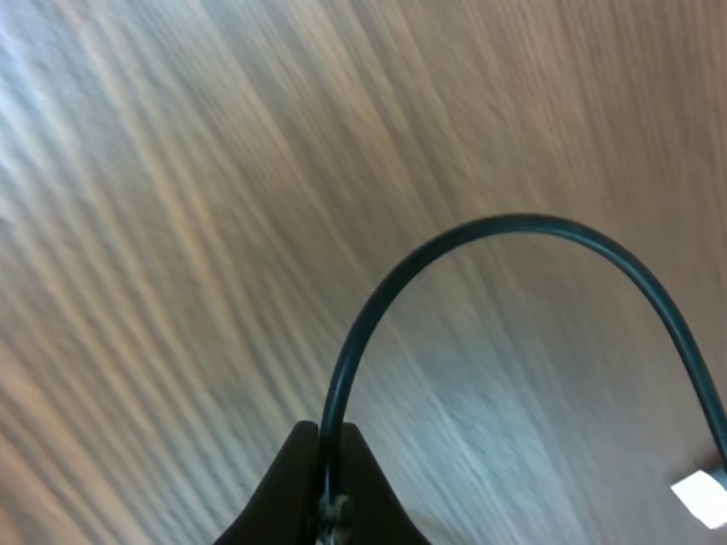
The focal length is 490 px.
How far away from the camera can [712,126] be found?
135mm

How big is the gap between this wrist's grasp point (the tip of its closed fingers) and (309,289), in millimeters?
51

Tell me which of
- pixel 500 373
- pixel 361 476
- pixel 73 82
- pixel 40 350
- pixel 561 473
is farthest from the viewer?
pixel 561 473

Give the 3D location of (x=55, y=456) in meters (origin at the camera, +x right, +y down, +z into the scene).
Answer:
(-0.096, 0.057, 0.145)

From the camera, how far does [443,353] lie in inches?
5.91

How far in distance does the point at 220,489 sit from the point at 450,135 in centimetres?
13.1

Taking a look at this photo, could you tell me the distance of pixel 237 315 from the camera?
0.446 ft

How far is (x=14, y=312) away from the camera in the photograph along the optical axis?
12.6 centimetres

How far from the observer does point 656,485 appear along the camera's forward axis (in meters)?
0.185

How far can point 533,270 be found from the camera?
0.471ft

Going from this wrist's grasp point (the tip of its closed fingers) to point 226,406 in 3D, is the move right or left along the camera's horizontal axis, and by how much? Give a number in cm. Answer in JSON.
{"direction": "left", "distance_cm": 3.4}

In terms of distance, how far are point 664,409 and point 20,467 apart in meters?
0.210

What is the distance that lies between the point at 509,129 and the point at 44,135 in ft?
0.373

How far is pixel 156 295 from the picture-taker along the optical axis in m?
0.130

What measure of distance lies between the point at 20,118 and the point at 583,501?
0.214 m

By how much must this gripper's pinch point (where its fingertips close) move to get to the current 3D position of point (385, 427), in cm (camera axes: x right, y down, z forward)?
(1.4, 1.6, 6.3)

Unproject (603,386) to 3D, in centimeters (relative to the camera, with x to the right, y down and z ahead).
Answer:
(7.7, 3.7, 16.4)

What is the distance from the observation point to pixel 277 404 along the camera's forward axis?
14.9 cm

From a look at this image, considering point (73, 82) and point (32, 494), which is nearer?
point (73, 82)

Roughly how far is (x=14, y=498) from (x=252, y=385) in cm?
8.8

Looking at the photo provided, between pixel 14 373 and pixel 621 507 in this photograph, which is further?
pixel 621 507

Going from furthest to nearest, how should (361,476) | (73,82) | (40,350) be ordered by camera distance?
(40,350) > (73,82) > (361,476)

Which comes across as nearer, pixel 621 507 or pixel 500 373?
pixel 500 373

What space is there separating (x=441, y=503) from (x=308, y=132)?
0.134m

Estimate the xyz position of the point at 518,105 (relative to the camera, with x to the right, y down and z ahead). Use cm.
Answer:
(3.9, -4.2, 12.5)

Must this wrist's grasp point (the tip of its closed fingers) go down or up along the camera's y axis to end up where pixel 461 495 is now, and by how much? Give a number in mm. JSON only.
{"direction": "down", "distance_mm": 44}

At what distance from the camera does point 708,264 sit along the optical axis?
5.95 inches
